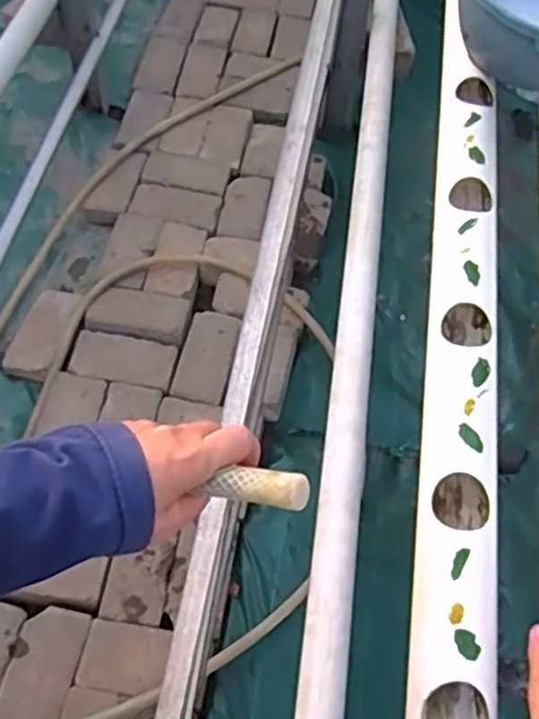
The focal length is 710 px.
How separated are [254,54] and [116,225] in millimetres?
765

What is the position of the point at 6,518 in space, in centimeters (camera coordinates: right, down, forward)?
(-13.6, 8.2, 38.3)

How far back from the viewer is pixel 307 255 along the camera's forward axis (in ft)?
5.99

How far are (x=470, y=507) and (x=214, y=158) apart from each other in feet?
4.97

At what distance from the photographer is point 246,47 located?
7.044 feet

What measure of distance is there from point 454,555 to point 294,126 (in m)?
0.74

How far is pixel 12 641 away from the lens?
4.187ft

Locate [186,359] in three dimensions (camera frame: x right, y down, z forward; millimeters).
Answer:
(-180, -2, 1561)

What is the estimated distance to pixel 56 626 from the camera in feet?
4.26

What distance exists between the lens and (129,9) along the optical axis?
88.66 inches

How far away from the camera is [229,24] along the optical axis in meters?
2.19

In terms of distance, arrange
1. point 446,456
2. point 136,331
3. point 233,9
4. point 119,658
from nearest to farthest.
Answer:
point 446,456, point 119,658, point 136,331, point 233,9

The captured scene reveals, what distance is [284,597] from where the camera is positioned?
1.36m

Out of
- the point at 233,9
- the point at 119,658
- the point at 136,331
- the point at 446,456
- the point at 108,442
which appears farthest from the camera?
the point at 233,9

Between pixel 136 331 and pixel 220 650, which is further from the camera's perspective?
pixel 136 331

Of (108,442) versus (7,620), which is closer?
(108,442)

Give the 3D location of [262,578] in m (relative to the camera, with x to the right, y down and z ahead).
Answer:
(-0.012, 0.421, 1.398)

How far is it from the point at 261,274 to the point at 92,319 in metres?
0.81

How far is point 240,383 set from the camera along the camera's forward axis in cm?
81.8

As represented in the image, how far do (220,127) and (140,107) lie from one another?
22.7 cm

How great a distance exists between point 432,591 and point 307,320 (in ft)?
4.01

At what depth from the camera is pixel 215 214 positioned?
1.82m
